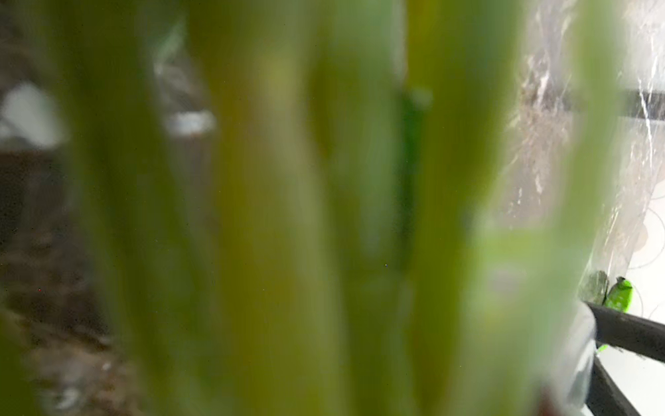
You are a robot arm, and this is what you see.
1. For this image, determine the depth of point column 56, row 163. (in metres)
Roughly 0.059 metres.
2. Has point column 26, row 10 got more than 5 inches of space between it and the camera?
No
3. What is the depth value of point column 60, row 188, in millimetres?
The depth is 60 millimetres.
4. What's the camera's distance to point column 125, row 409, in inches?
It's about 2.9 inches away.
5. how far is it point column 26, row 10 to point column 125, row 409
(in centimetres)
roughly 5.6 centimetres
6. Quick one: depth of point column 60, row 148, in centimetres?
Maybe 5.9 centimetres.
